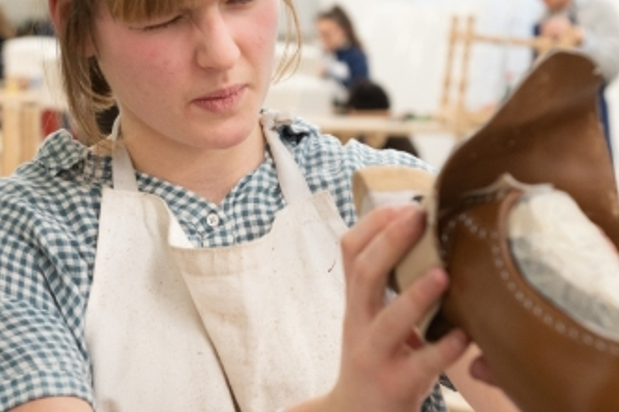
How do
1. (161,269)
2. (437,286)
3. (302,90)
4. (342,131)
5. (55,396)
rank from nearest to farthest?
(437,286) → (55,396) → (161,269) → (342,131) → (302,90)

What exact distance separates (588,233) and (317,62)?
8373 mm

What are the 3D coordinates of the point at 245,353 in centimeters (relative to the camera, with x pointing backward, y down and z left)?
(-124, 14, 6)

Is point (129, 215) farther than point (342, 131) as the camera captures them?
No

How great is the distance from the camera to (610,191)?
94 centimetres

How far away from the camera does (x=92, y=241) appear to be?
1.26 m

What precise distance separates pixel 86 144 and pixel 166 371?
28 cm

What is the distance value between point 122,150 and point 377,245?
1.85ft

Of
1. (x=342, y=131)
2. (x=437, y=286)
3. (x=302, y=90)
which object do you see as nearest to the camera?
(x=437, y=286)

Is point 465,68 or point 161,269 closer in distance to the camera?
point 161,269

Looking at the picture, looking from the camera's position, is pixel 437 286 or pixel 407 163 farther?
pixel 407 163

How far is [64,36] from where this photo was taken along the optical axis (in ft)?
4.29

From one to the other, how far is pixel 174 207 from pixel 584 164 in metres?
0.51

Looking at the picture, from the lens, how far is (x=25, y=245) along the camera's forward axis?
1.21m

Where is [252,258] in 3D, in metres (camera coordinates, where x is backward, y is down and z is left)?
(-1.27, 0.05, 0.06)

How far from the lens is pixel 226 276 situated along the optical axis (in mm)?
1251

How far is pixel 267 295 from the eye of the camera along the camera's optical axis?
1265 millimetres

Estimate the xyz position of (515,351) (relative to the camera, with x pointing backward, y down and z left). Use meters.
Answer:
(-0.80, 0.09, -0.13)

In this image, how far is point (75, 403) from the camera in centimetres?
109

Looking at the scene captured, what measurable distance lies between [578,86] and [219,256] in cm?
48

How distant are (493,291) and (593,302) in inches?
2.4

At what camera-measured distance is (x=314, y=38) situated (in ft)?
49.0

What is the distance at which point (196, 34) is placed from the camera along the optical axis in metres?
1.16
